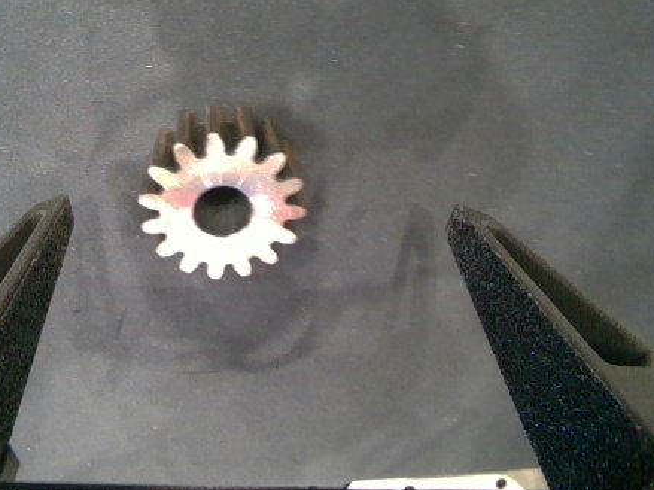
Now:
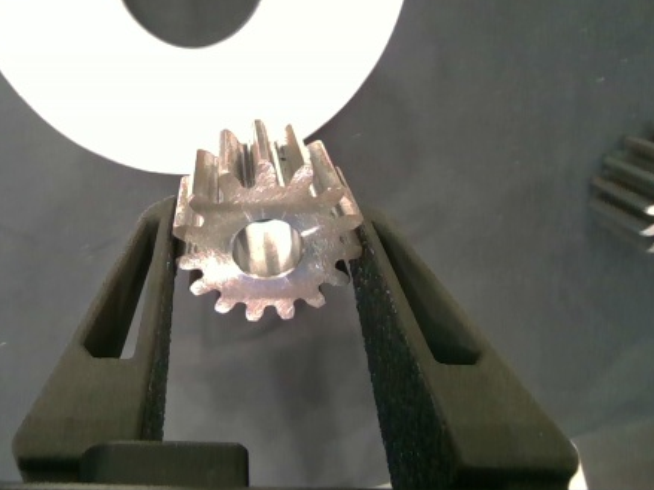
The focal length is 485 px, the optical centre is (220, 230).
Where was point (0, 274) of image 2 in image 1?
[307, 46]
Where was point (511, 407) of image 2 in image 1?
on the gripper
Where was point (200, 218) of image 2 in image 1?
moved
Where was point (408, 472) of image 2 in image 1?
on the gripper
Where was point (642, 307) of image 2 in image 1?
out of view
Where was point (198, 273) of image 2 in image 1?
on the gripper
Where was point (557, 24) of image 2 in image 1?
out of view
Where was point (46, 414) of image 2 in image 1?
on the gripper
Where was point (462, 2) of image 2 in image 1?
out of view
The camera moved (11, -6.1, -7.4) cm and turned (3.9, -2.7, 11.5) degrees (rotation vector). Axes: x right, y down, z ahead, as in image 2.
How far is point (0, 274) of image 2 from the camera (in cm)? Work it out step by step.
Match in image 1: (307, 46)
Lens distortion: small
With the camera's turn undone = (307, 46) rotated by (-3.9, 2.7, -11.5) degrees = (294, 66)
Parallax in x = 294 - 0 = 294 px
Pixels from centre = 294 - 220 = 74 px
Depth = (focal length * move right - pixels from centre * move ahead) / parallax = (485 * 11 - 74 * (-7.4)) / 294 = (5335 - (-547.6)) / 294 = 5882.6 / 294 = 20.0 cm
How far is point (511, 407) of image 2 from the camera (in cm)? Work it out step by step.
Match in image 1: it moves with the camera, so can't triangulate
Depth ~ 6.9 cm
